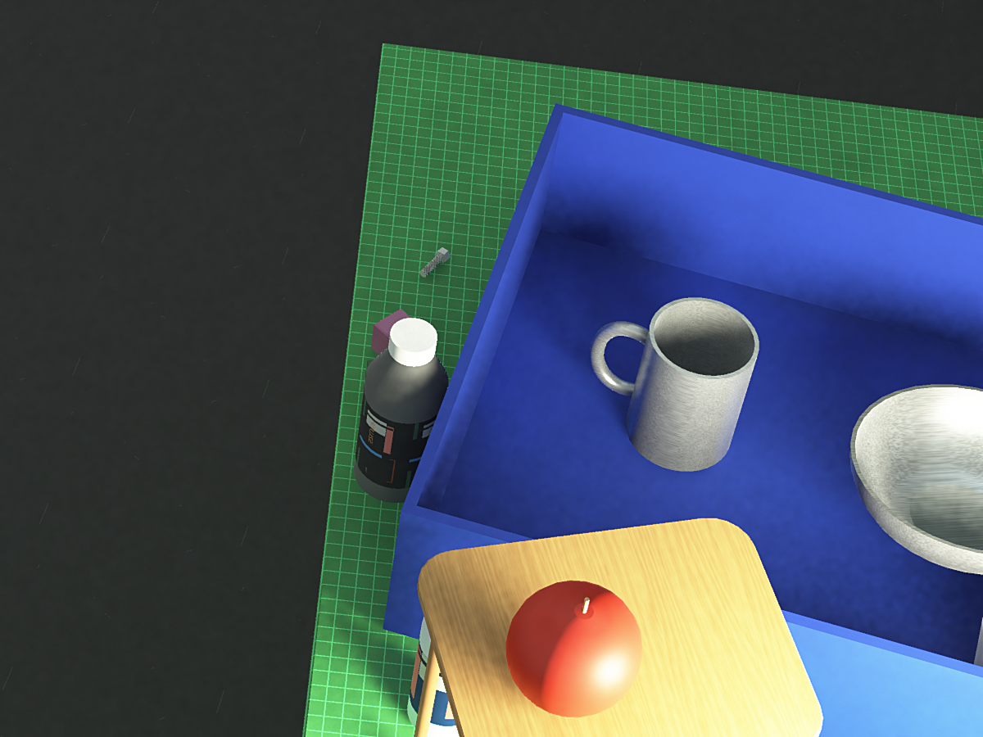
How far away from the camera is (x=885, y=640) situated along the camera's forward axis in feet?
4.65

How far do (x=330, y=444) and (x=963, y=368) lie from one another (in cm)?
110.9

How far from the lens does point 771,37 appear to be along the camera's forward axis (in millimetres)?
3315

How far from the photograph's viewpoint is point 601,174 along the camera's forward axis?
1.73 m

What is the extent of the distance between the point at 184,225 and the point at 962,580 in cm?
151.9

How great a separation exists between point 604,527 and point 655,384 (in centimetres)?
10.2

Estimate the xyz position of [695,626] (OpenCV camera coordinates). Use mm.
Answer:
(112, 142, 1308)

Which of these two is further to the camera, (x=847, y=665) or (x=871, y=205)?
(x=871, y=205)

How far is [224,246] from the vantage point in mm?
2908

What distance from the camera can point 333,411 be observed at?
108.25 inches

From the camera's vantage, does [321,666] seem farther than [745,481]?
No

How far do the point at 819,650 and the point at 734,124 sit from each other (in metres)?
0.60

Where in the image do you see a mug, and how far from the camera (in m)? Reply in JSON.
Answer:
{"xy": [677, 398], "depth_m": 1.594}

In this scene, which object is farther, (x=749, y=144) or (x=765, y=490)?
(x=749, y=144)

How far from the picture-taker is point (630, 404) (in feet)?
5.43

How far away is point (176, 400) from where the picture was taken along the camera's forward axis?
107.53 inches

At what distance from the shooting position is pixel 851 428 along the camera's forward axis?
169.1cm

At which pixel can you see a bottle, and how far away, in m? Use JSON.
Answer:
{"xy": [399, 410], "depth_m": 1.529}

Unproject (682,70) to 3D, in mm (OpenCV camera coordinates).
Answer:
(260, -406, 3243)
